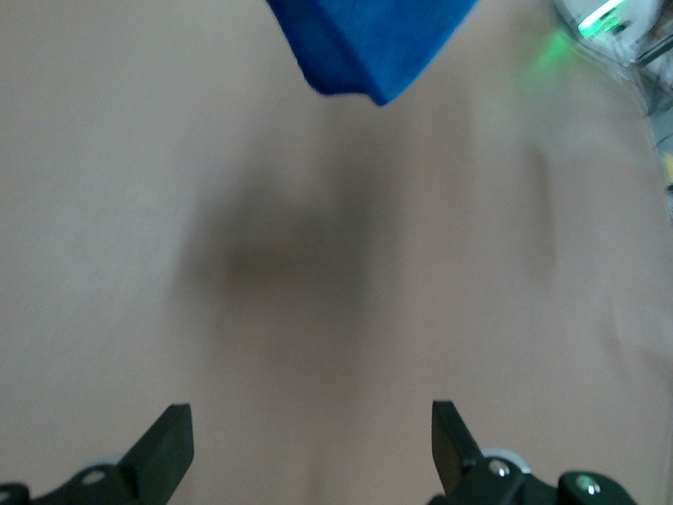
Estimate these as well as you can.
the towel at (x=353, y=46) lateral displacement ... right: 1.5 cm
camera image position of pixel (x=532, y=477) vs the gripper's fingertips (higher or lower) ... lower
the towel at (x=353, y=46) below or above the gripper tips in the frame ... above
